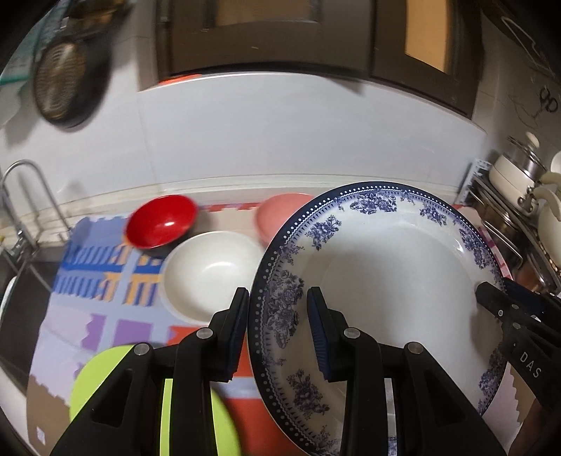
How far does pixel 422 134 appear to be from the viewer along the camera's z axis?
32.9 centimetres

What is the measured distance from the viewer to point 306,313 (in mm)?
123

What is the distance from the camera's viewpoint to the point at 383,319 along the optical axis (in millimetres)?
126

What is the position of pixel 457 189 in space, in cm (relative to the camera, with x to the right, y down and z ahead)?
(48.7, -13.1, 42.3)

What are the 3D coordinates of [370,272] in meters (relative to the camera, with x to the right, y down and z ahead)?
(0.066, 0.025, 0.143)

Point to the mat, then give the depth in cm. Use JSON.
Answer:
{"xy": [102, 316], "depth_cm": 22.4}

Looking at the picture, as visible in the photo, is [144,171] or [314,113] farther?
[144,171]

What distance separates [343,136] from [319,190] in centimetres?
11.1

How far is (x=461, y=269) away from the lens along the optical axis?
13.3 cm

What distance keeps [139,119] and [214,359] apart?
0.381m

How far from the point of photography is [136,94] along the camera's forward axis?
23.5 centimetres

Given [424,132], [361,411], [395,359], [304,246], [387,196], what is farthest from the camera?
[424,132]

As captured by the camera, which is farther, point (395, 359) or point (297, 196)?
point (297, 196)

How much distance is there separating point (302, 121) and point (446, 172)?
0.383 metres

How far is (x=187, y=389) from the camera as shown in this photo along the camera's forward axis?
0.160ft

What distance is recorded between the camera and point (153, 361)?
6.1 centimetres

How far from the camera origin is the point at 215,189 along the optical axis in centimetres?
37.7

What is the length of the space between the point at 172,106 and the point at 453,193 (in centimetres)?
66.5
